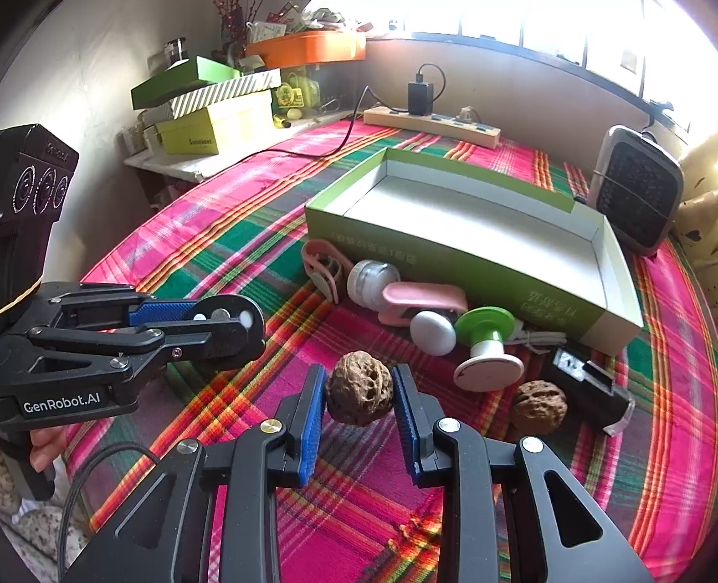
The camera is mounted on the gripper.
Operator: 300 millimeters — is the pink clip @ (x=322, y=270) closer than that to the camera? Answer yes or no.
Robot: Yes
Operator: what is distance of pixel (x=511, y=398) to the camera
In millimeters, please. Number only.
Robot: 124
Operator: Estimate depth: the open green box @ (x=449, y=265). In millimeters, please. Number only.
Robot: 156
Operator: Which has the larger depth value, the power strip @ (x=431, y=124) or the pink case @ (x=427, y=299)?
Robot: power strip
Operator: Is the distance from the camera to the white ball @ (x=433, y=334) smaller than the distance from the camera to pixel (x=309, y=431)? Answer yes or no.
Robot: No
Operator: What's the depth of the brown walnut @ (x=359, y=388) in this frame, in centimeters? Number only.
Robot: 9.7
